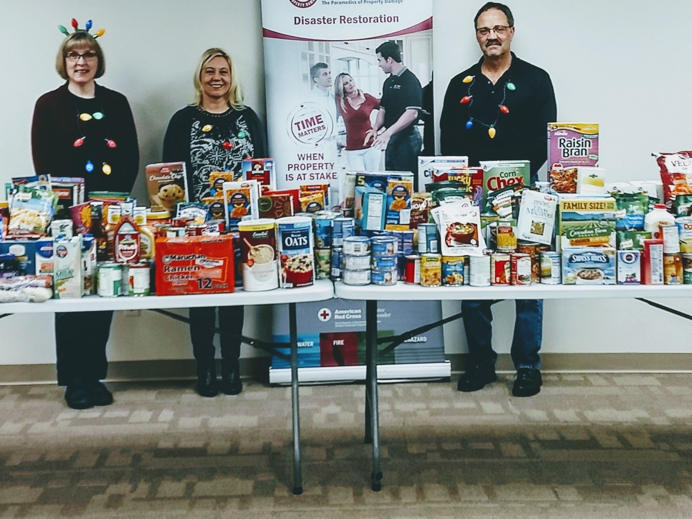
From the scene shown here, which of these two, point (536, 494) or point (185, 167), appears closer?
point (536, 494)

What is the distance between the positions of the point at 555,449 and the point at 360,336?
1.56 m

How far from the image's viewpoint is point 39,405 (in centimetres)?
468

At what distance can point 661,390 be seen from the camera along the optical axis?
15.1 feet

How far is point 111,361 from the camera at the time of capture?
5.15 m

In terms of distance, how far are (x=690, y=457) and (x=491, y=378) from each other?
55.2 inches

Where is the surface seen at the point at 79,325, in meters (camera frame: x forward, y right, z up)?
(4.67, -1.29, -0.32)

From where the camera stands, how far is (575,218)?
3.12 m

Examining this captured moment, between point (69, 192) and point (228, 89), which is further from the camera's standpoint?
point (228, 89)

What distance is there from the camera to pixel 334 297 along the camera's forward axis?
308 centimetres

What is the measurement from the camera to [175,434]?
4.10 m

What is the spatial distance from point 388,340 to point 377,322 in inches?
21.9

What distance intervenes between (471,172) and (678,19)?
6.96 ft

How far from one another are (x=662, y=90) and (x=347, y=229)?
245 cm

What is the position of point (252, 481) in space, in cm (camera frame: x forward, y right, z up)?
(346, -34, -81)

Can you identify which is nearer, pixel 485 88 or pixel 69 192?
pixel 69 192

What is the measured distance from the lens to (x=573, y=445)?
3.76m

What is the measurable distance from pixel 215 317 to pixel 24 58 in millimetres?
1642

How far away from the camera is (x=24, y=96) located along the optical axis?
495 cm

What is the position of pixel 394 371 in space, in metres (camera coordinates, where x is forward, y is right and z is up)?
(4.92, 0.26, -0.59)

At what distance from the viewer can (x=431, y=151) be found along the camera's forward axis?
4.93 meters
